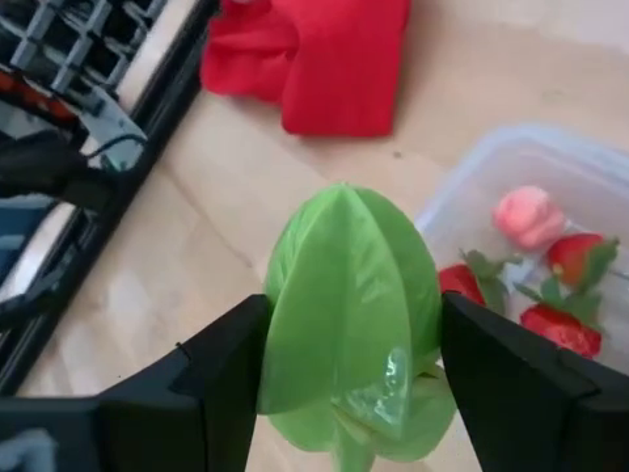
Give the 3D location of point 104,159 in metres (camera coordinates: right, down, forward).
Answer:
(-0.237, -0.086, 0.474)

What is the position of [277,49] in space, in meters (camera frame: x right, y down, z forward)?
(-0.031, -0.155, 0.351)

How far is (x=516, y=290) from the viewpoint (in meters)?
0.219

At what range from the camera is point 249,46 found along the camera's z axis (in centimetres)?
37.1

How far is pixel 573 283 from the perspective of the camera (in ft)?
0.614

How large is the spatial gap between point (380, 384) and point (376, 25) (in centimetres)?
25.4

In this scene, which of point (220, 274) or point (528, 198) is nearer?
point (528, 198)

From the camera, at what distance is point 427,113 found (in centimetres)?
28.1

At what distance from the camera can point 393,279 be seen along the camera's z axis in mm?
90

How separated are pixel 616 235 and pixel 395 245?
166mm

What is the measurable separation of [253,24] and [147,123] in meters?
0.164

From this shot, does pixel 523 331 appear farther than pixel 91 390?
No

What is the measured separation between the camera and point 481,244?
23.7 cm

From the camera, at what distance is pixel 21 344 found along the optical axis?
0.492 meters

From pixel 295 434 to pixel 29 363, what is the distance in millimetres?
527

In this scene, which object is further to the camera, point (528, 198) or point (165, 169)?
point (165, 169)

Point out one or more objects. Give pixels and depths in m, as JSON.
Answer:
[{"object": "tupperware", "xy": [506, 144], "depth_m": 0.245}]

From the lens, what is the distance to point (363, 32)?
27.7cm
